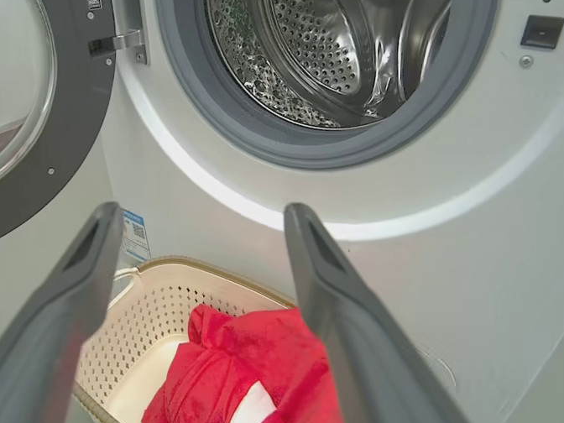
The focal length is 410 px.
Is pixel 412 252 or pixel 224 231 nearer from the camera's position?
pixel 412 252

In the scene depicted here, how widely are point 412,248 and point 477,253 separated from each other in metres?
0.050

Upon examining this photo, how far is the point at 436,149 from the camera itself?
1.221 feet

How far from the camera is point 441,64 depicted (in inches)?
13.11

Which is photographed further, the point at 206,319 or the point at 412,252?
the point at 206,319

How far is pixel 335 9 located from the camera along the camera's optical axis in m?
0.677

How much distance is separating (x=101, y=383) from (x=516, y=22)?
0.513m

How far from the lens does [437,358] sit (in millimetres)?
461

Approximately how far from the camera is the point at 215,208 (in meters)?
0.493

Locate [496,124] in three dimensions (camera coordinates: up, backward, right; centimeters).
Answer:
(6.5, -34.3, 15.4)

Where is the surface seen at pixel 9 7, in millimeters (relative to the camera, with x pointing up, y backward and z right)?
(173, -303, -225)

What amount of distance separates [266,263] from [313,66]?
0.399 meters

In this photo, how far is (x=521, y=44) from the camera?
0.310 m

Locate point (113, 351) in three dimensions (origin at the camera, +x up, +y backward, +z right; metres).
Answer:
(-0.171, -0.476, -0.203)

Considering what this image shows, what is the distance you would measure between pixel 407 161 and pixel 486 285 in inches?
4.94

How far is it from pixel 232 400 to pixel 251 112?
0.306 meters

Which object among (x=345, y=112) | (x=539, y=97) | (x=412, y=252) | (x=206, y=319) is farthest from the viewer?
(x=345, y=112)

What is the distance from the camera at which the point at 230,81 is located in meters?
0.495

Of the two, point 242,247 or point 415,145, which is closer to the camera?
point 415,145

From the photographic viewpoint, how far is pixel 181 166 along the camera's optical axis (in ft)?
1.603

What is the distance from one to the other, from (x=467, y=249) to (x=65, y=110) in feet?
1.298

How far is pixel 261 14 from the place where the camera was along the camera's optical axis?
2.429 ft

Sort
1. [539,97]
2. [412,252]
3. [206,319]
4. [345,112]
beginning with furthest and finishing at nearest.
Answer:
[345,112], [206,319], [412,252], [539,97]
